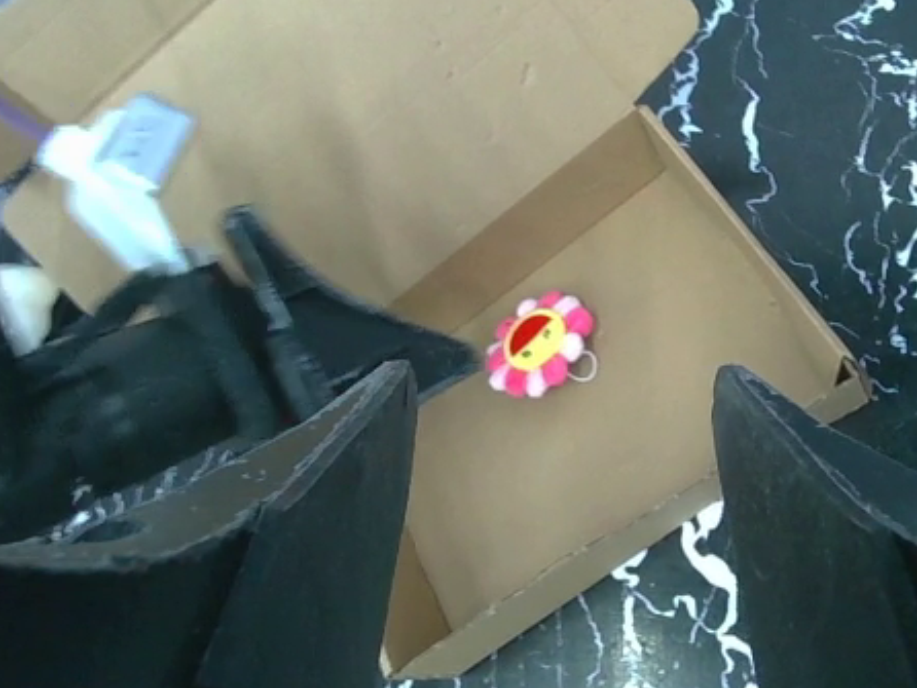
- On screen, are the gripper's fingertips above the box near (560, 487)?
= yes
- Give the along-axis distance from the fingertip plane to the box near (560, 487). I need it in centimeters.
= 11.3
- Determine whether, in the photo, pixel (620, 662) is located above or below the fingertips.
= below
